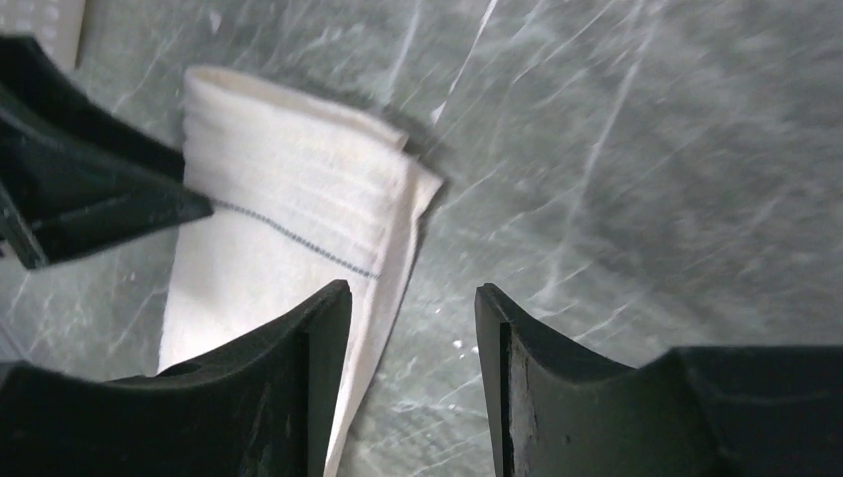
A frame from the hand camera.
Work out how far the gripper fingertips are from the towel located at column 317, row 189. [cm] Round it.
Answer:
Approximately 12 centimeters.
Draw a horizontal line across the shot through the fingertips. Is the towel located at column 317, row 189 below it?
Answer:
No.
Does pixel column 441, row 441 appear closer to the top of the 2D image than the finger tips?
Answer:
No.
